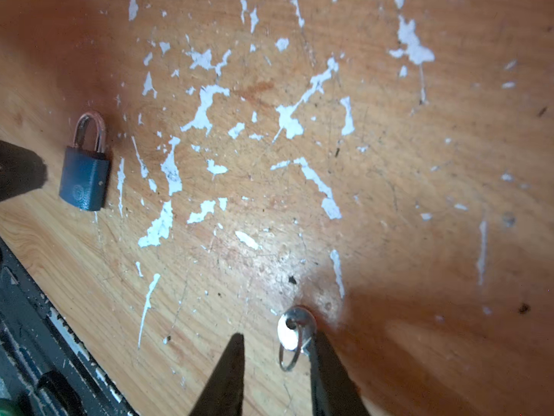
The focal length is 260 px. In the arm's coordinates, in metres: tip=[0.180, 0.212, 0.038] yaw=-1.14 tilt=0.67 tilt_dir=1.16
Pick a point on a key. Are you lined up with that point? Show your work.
Key: at (289, 332)
Where the gripper would land if lowered vertically: (296, 321)
Error right in the image ≈ -0.003 m
Error up in the image ≈ -0.005 m
Image right, in the arm's axes = (cos(yaw), sin(yaw)) = (cos(-1.14), sin(-1.14)) = (0.418, -0.909)
Image up, in the arm's axes = (-sin(yaw), cos(yaw)) = (0.909, 0.418)
Move = error right × image right + error up × image up = -0.003 × (0.418, -0.909) + (-0.005) × (0.909, 0.418) = (-0.006, 0.001) m
Goal = tip + move = (0.180, 0.212) + (-0.006, 0.001) = (0.174, 0.213) m
Length of the move = √((-0.006)² + 0.001²) = 0.006 m
Lined up (within 0.02 m)? 0.006 < 0.02, so yes
